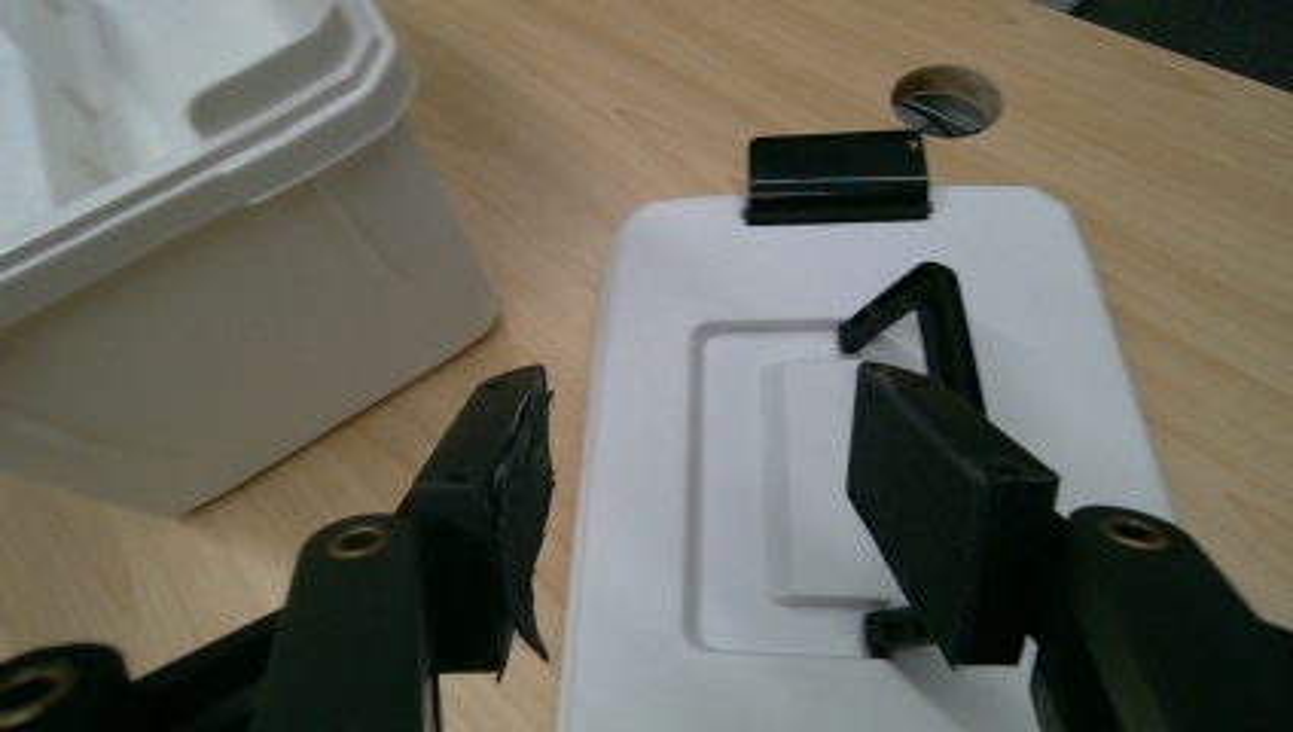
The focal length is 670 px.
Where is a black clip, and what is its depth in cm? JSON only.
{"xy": [837, 172], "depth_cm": 24.5}
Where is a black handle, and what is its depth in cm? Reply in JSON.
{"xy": [922, 321], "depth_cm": 19.0}
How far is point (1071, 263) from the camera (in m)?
0.231
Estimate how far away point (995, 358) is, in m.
0.219
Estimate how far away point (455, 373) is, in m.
0.273
